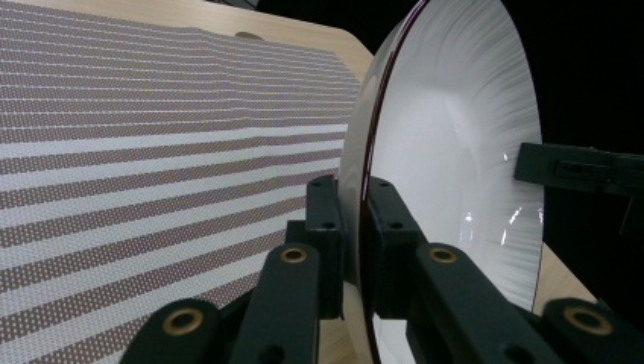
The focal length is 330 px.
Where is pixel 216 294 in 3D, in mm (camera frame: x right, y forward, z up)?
(-62, 193, -66)

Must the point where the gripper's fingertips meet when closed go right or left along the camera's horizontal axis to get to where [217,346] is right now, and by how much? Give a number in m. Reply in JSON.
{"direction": "left", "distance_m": 0.027}

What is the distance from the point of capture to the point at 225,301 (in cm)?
19.4

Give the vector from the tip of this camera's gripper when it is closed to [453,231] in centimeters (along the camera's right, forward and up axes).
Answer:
(6.6, 7.7, -2.1)

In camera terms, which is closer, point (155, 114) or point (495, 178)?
point (495, 178)

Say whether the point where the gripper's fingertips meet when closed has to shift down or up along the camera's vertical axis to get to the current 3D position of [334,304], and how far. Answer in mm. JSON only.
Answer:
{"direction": "down", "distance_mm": 22}

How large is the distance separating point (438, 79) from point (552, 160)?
0.088 meters

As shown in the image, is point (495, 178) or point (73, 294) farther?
point (495, 178)

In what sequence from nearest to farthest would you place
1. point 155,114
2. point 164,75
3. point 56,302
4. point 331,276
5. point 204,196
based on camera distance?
point 331,276
point 56,302
point 204,196
point 155,114
point 164,75

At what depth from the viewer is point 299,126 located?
338 millimetres

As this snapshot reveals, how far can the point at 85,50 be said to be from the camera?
26.5 cm

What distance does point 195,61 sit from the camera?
12.76 inches

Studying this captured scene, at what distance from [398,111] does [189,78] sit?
0.754 feet

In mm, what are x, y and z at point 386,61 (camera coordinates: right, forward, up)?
(18, 91, 34)

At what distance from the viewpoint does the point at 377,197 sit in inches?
3.61

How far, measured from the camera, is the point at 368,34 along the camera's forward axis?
4.287 ft

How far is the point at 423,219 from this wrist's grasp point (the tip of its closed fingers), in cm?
7.8

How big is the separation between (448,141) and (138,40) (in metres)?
0.293

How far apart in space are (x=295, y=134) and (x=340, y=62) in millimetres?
215

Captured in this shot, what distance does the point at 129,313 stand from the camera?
0.167 m

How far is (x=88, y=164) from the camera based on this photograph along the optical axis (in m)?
0.206

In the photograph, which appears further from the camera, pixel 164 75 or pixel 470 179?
pixel 164 75

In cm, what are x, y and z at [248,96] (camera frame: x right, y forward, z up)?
(-7.4, 33.0, 8.6)

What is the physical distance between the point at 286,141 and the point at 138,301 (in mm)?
184

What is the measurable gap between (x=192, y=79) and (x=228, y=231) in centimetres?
16.3

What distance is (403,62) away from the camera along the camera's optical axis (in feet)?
0.439

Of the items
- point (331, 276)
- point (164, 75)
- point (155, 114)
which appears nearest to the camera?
point (331, 276)
